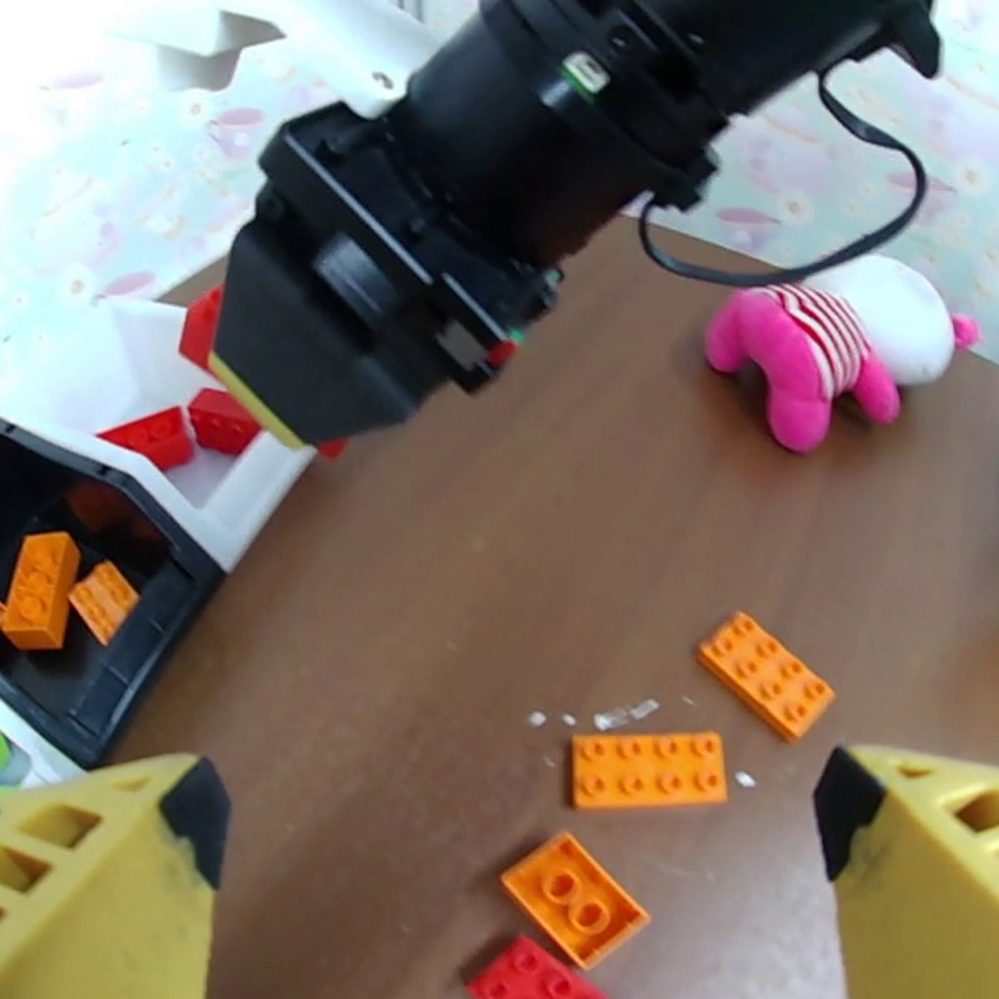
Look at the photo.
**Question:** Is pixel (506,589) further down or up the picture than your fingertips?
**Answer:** Up.

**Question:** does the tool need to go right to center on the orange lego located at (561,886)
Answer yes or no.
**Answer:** Yes.

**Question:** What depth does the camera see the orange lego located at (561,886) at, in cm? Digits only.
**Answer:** 22.4

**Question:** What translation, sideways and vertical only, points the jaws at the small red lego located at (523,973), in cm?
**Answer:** right: 0.5, down: 16.2

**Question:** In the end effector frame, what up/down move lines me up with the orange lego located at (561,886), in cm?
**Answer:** down: 15.5

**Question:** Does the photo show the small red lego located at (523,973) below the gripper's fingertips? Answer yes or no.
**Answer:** Yes.

